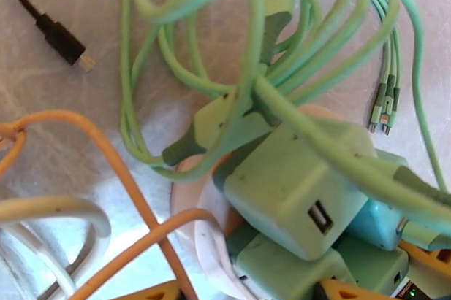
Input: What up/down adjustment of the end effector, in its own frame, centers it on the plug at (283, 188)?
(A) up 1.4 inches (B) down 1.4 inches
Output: A
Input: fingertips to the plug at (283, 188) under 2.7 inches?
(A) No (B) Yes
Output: B
